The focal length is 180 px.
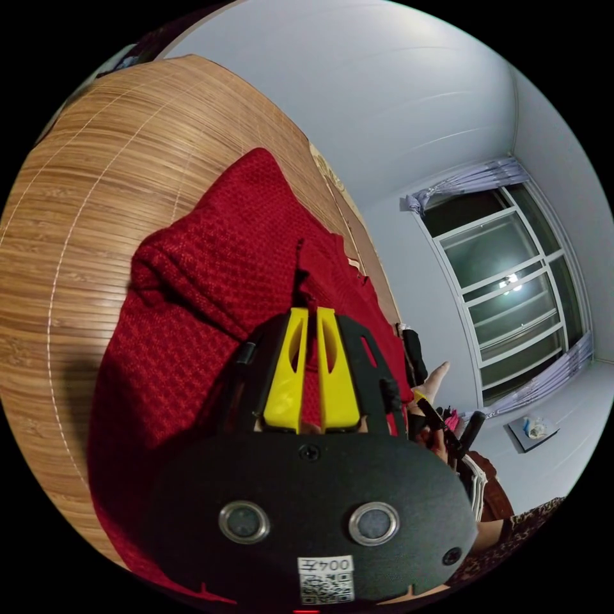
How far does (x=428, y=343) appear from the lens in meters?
1.82

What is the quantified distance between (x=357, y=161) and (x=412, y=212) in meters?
1.01

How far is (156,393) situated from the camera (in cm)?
6.7

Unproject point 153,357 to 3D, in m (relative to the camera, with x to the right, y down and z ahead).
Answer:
(-0.083, 0.023, 0.072)

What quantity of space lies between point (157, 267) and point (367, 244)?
111.3 centimetres

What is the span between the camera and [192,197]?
11.6cm

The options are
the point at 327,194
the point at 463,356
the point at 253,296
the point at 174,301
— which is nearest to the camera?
the point at 174,301

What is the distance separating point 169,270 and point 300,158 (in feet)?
2.24

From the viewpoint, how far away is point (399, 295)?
6.743ft

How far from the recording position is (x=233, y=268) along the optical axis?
107 mm

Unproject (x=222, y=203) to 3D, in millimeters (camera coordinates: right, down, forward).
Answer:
(-68, -85, 115)

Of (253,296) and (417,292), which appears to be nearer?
(253,296)

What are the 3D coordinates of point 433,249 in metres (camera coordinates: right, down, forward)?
(1.555, -0.793, 1.846)

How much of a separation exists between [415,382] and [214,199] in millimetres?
971

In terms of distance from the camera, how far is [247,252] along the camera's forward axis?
11.6 cm

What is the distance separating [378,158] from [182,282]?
2447 millimetres

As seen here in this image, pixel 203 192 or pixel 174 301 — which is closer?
pixel 174 301

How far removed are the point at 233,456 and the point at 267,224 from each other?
0.18m

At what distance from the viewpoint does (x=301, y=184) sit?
37.5 cm

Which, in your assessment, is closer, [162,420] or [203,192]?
[162,420]

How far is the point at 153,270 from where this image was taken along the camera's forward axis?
6.7 centimetres

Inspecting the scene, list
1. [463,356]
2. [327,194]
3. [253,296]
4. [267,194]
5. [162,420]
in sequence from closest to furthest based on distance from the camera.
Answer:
[162,420] < [253,296] < [267,194] < [327,194] < [463,356]

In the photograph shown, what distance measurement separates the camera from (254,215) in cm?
14.8
